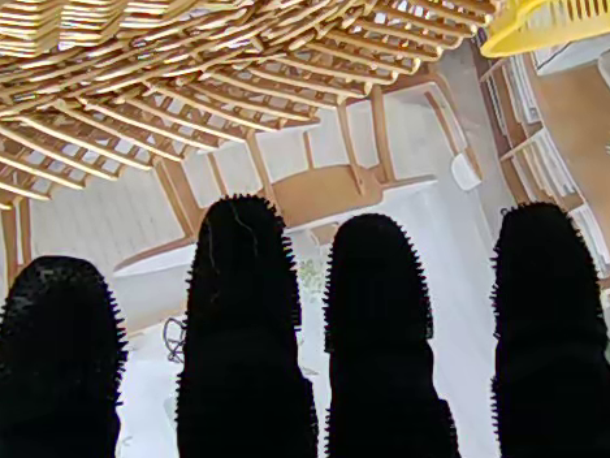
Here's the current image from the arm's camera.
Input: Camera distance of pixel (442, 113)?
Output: 91.9 centimeters
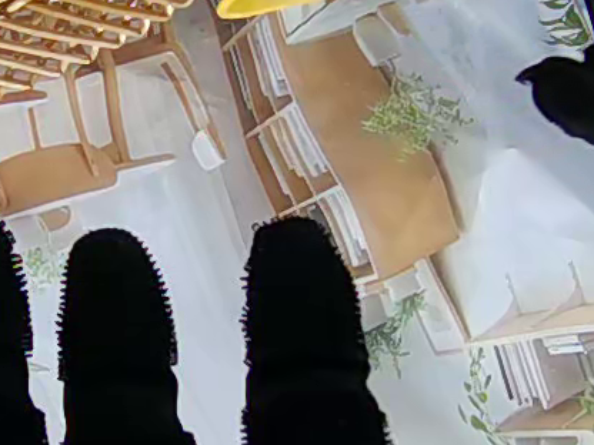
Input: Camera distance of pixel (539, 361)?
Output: 120.8 centimeters
